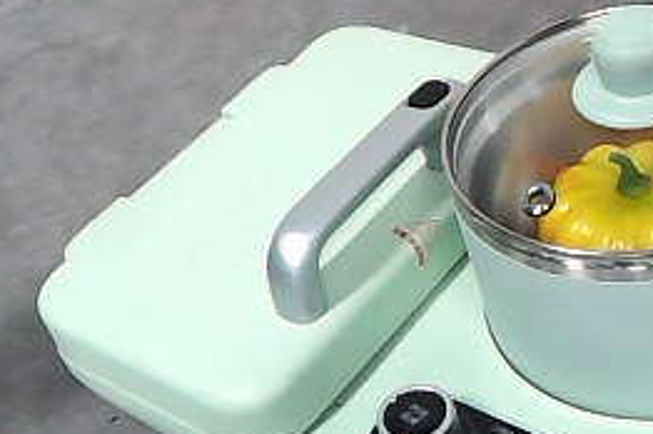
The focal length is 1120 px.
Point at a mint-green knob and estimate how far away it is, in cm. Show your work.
Location: (639, 81)
Opposite edges: (639, 6), (639, 125)
Size in pixels = 125 − 6 = 119 px
Real size ≈ 4.3 cm
Depth = focal length × real size / size in pixels = 1120 × 4.3 / 119 = 40.5 cm
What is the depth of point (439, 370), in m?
0.497
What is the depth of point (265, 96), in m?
0.618
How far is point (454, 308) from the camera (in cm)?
51.9
